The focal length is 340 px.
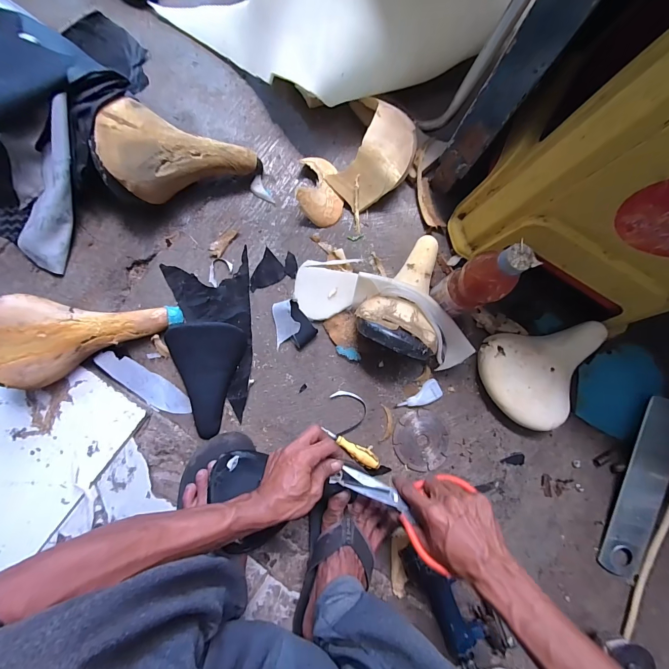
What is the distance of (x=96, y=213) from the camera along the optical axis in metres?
0.57

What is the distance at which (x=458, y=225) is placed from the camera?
603 millimetres

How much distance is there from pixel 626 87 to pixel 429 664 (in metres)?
0.56

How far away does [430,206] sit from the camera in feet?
2.05

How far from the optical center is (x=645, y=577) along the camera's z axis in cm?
58.7

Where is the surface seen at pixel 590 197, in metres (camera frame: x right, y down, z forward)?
(0.308, -0.165, 0.409)

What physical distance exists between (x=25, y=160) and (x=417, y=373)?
28.28 inches

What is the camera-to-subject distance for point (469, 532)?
40.4cm

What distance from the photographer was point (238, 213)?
59.9cm

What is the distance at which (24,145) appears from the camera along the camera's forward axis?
510 millimetres

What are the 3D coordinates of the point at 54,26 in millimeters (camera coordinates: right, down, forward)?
(-476, -524, 578)

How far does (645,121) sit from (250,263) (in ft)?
1.71

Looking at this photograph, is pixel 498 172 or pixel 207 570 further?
pixel 498 172

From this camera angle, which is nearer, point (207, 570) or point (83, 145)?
point (207, 570)

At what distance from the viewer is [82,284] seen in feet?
1.85

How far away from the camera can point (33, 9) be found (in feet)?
1.94

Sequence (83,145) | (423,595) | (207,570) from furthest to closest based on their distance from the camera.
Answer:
(423,595), (83,145), (207,570)

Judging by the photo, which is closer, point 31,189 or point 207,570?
point 207,570

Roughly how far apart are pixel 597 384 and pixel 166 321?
0.77 meters

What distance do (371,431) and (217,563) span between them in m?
0.30

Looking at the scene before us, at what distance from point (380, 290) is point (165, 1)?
0.68 metres

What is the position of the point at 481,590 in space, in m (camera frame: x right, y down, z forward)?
(0.163, 0.284, 0.378)

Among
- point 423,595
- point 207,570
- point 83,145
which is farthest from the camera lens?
point 423,595
